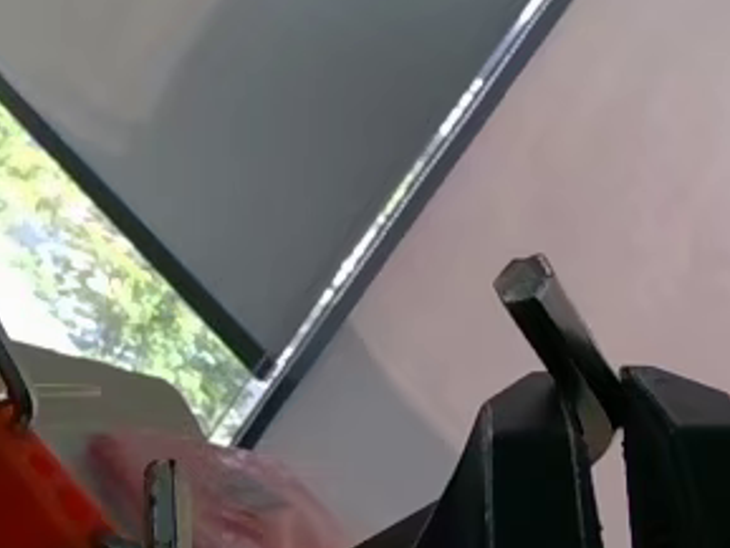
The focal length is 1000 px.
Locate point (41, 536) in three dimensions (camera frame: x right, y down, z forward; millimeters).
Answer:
(-42, 35, 133)

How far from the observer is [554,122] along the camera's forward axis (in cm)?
86.1

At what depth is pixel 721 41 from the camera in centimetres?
77.8

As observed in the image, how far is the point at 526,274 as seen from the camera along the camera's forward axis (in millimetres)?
98

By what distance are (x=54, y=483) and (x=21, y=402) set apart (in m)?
0.014

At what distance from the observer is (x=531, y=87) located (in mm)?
880

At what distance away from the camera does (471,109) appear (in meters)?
0.907

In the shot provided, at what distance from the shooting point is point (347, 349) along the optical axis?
0.990 meters

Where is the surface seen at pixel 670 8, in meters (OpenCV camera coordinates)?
(0.248, -0.214, 0.808)

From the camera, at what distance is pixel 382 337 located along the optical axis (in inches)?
37.71

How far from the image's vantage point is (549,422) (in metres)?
0.085

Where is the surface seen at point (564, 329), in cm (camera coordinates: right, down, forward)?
(1.9, 0.5, 9.5)

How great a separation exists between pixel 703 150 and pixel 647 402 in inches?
29.02

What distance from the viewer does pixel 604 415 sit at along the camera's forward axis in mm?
95
